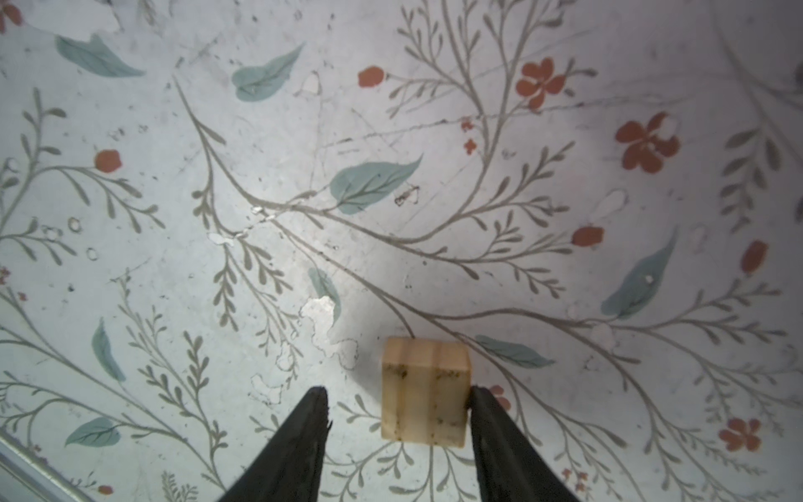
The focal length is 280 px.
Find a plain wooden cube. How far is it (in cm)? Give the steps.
Pixel: (425, 367)
Opposite edges: (382, 387), (468, 395)
Apparent size = sqrt((468 - 382)^2 + (395 - 387)^2) = 86 px
True size ≈ 2.9 cm
Depth = focal length * true size / apparent size = 280 * 2.9 / 86 = 9.4 cm
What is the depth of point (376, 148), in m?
0.091
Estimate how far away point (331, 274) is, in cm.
10.3
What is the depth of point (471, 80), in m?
0.084
